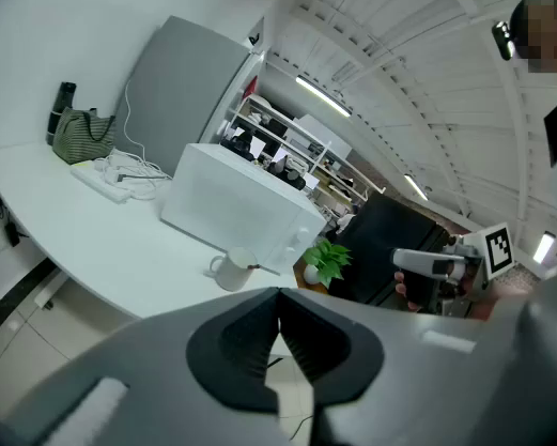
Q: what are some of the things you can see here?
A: a mug, microwave, plant, bag, cables and shelves
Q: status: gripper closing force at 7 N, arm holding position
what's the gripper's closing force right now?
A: 7 N
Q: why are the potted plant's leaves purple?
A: they aren't purple, the plant's leaves are green.
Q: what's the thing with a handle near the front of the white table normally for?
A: it's a mug, normally used for drinking hot drinks like coffee or tea.
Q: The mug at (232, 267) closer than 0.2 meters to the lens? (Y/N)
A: N.
